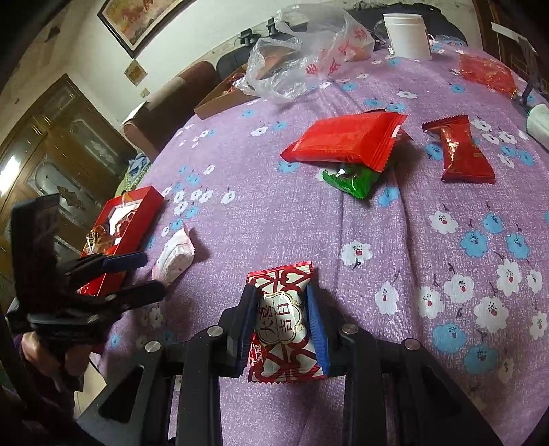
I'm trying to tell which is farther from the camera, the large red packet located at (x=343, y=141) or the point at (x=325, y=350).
The large red packet located at (x=343, y=141) is farther.
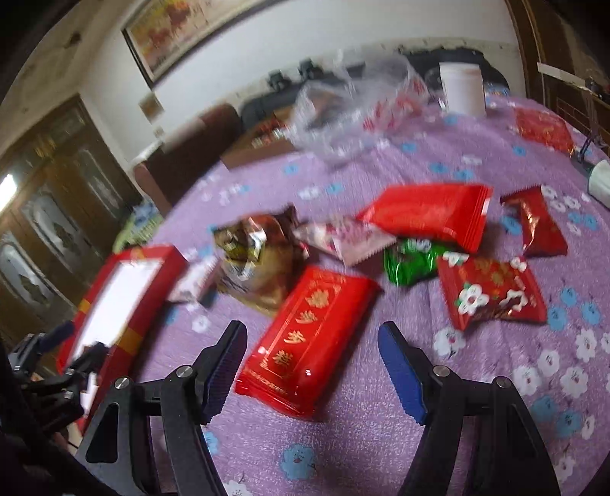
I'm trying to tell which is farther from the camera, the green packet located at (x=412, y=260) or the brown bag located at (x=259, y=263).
The brown bag is farther.
